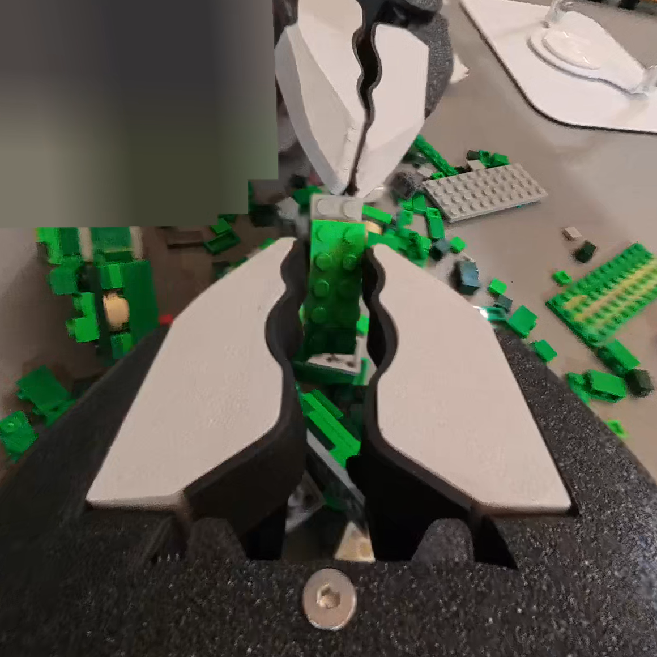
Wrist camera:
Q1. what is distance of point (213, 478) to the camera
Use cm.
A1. Somewhere near 6.8 cm.

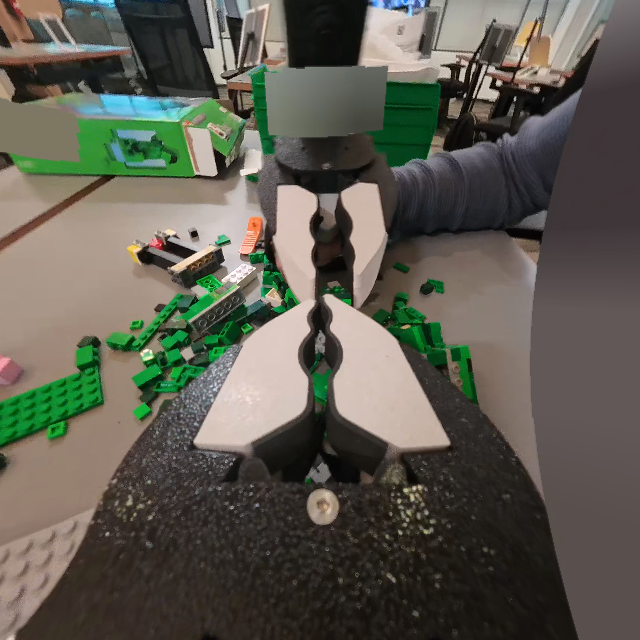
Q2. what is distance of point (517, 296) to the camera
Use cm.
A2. Somewhere near 26.8 cm.

